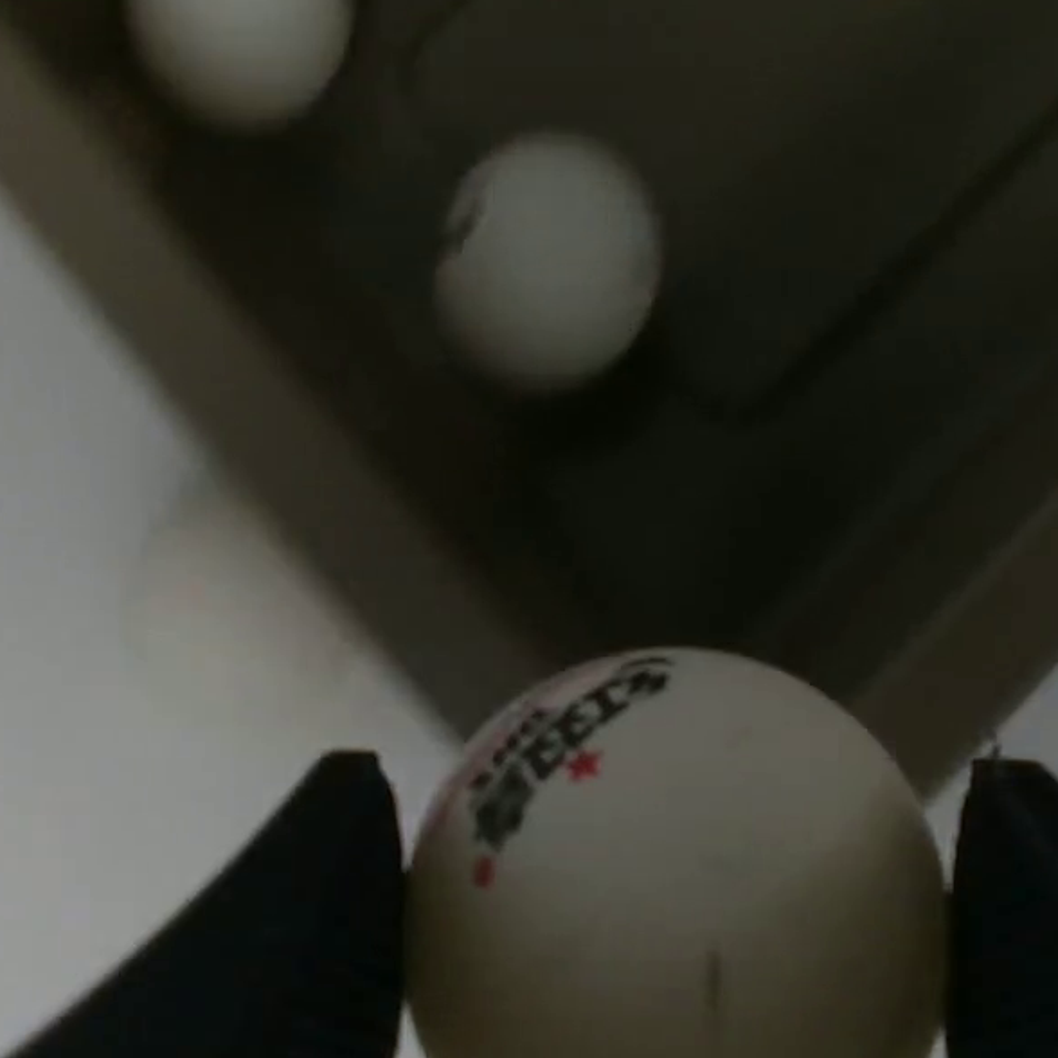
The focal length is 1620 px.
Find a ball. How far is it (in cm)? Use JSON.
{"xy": [673, 911], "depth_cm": 10.0}
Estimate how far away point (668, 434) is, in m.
0.294
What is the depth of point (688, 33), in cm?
31.3
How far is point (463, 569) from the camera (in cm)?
19.3
